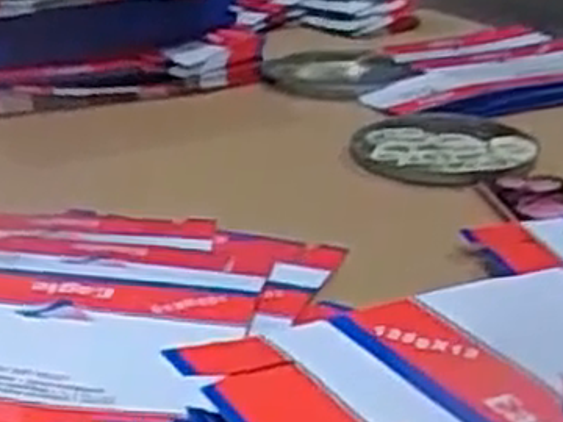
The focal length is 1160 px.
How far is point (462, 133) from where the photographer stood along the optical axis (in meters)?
1.079

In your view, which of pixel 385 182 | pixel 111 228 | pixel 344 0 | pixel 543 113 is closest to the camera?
pixel 111 228

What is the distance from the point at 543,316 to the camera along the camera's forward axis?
0.564 metres

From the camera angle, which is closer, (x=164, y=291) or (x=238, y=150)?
(x=164, y=291)

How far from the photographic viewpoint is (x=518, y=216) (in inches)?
35.39

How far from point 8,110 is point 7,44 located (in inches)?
4.01

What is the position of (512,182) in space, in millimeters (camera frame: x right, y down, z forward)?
(191, -24, 972)

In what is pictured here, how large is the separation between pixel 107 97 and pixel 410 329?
28.05 inches

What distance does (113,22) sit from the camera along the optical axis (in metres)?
1.222

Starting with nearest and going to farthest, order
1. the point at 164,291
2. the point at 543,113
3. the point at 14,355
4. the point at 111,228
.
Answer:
the point at 14,355 → the point at 164,291 → the point at 111,228 → the point at 543,113

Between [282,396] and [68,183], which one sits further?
[68,183]

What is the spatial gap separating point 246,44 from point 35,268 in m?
0.572

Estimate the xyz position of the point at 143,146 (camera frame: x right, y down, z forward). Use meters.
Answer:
(-0.132, -0.062, 1.100)

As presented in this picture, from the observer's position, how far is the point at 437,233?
921 mm

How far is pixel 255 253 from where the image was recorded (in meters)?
0.841

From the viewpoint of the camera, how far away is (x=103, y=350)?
0.672 m

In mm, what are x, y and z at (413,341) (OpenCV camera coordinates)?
(61, 60, 541)

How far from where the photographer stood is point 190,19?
4.172ft

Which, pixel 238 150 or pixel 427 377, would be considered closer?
pixel 427 377

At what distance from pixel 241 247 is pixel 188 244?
39 millimetres

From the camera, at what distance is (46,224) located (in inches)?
34.90

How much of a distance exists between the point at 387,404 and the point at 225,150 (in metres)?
0.644

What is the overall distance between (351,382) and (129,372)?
7.50 inches
